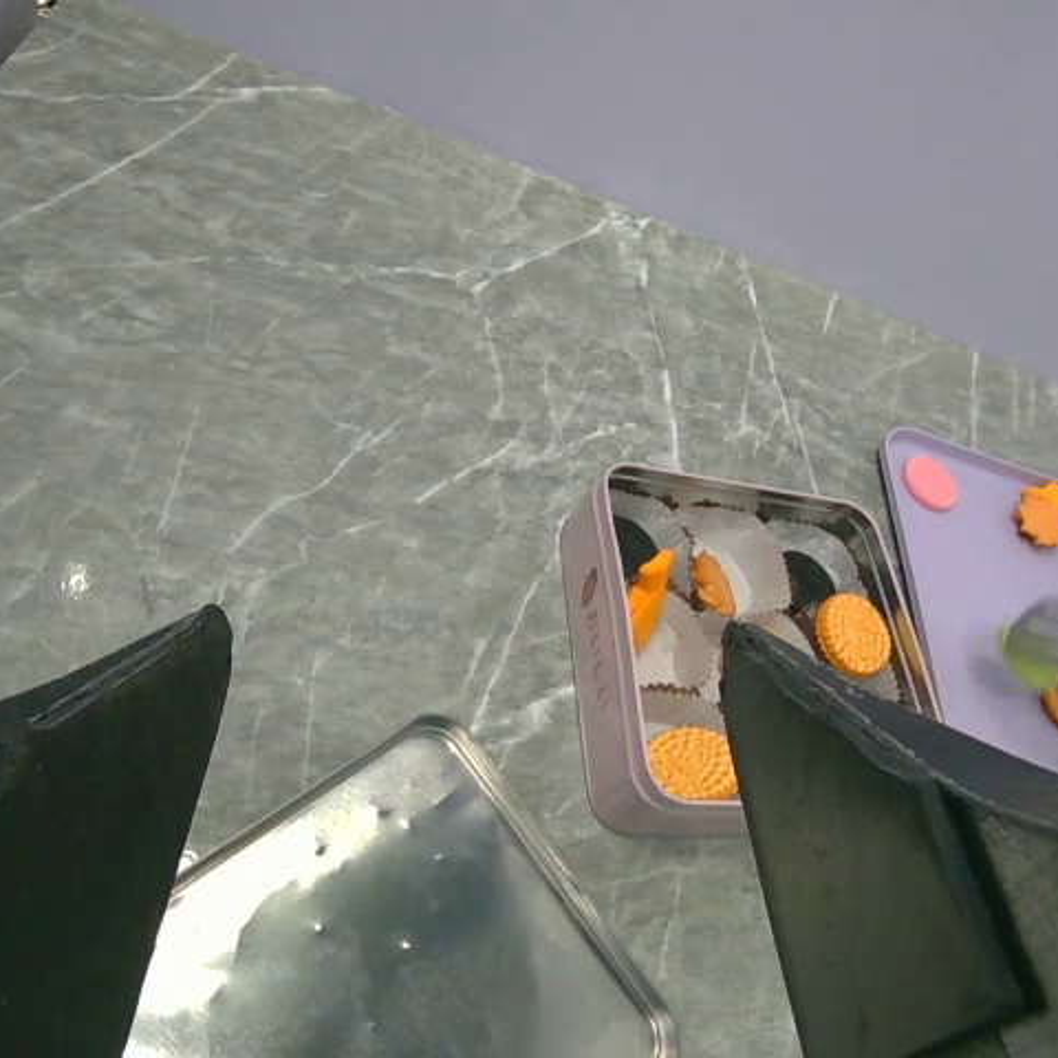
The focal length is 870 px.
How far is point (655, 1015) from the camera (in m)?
0.373
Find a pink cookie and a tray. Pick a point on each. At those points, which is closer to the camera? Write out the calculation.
Pink cookie: pixel (933, 486), depth: about 63.0 cm
Tray: pixel (400, 915), depth: about 36.0 cm
Comparison: 36.0 < 63.0
Closer to the camera: tray
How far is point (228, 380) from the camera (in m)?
0.469
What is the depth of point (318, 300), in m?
0.521
